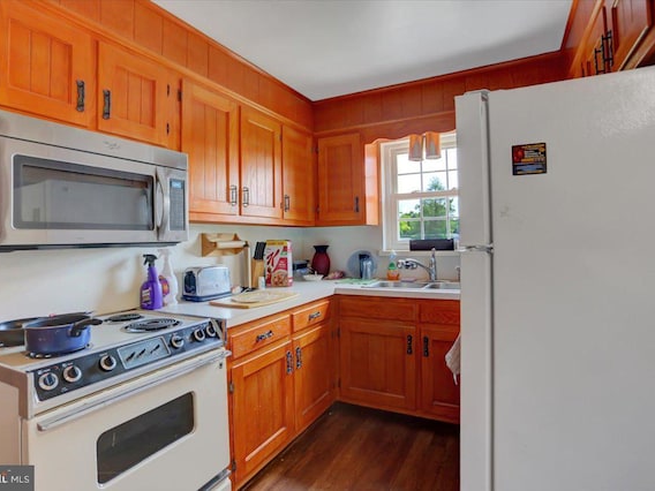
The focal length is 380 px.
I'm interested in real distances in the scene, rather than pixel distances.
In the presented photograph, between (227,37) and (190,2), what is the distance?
0.33 meters

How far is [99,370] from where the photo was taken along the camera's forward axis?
1162 millimetres

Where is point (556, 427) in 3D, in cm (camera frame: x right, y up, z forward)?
(70, -55, 116)

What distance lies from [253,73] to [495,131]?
5.77 ft

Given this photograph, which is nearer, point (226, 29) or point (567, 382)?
point (567, 382)

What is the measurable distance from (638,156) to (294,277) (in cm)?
249

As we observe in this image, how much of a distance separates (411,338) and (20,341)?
1.98 meters

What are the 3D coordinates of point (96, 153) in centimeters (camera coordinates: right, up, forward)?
(-91, 36, 147)

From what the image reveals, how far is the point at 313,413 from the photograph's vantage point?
7.83ft

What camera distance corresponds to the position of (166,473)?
1.36m

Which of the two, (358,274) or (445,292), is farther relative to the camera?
(358,274)

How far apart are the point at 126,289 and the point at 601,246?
2005 mm

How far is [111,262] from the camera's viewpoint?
1846mm

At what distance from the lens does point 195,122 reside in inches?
78.3

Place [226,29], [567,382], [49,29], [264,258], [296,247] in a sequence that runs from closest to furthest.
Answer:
[567,382], [49,29], [226,29], [264,258], [296,247]

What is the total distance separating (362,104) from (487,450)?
8.28 ft

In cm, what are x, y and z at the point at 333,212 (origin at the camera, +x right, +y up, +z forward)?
(5, 27, 309)

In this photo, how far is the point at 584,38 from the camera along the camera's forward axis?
1.84 meters

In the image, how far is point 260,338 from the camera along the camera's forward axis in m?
1.89

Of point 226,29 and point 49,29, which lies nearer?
point 49,29

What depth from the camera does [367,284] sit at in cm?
287

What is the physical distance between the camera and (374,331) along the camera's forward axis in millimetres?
2542

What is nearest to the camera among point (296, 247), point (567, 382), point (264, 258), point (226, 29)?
point (567, 382)
